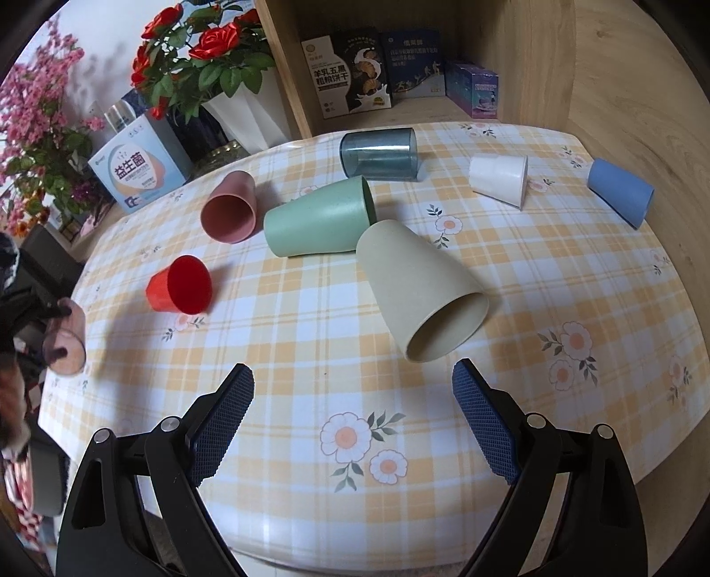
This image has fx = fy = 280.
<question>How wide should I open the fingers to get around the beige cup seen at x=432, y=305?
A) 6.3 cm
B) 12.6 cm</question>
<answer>A)</answer>
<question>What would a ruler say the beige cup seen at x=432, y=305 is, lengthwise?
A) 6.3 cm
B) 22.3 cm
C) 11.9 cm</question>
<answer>C)</answer>
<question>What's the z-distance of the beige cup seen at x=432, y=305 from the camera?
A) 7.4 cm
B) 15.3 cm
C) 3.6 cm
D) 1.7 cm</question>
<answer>B)</answer>
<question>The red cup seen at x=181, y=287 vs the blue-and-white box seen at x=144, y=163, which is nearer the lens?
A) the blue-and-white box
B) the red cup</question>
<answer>B)</answer>
